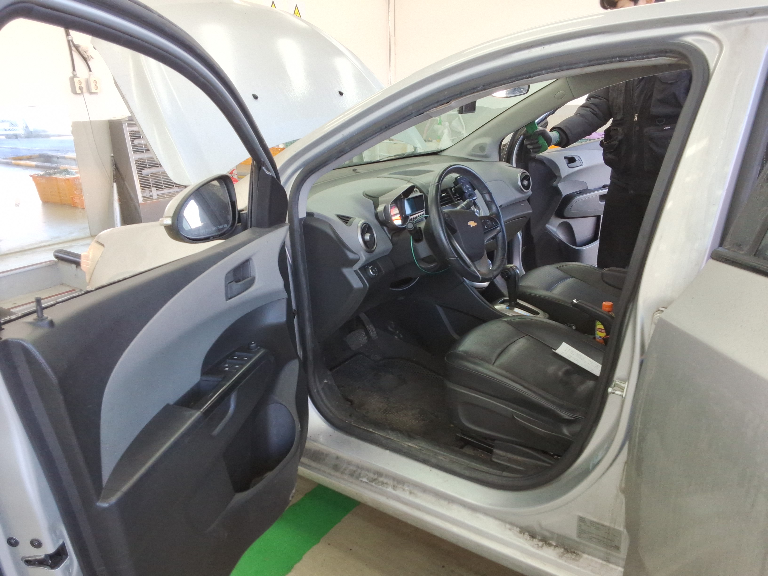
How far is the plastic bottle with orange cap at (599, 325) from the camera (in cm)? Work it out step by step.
Edge pixels: (609, 301), (600, 343)
Real span: about 14.7 cm
Apparent span = sqrt((609 - 600)^2 + (343 - 301)^2) = 43 px
Focal length: about 620 px
Depth = focal length * real span / apparent span = 620 * 14.7 / 43 = 212.0 cm
